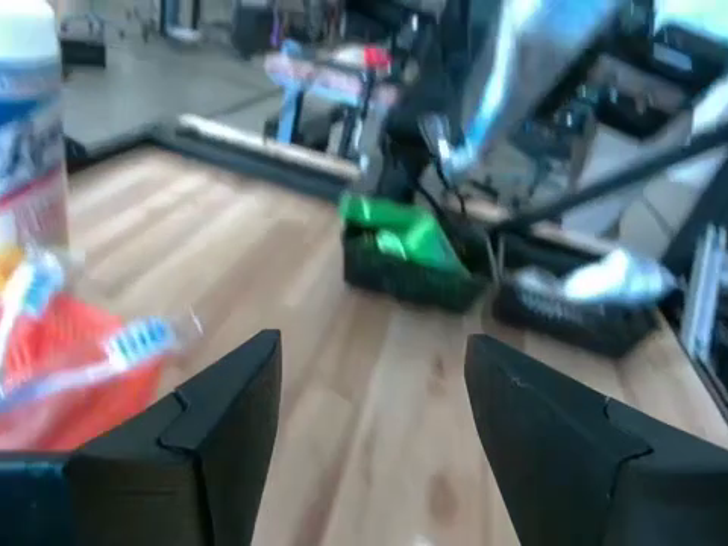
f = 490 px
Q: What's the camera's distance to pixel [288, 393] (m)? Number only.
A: 0.358
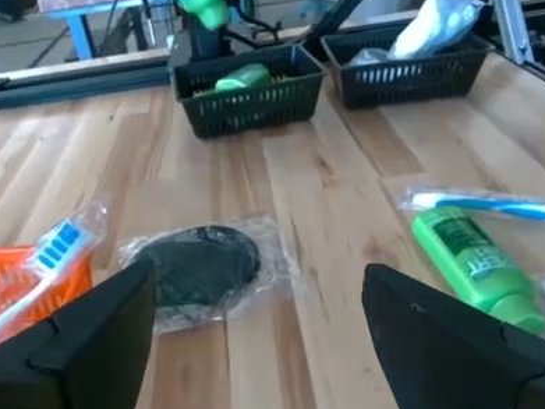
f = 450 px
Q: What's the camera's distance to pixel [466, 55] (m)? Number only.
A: 0.478
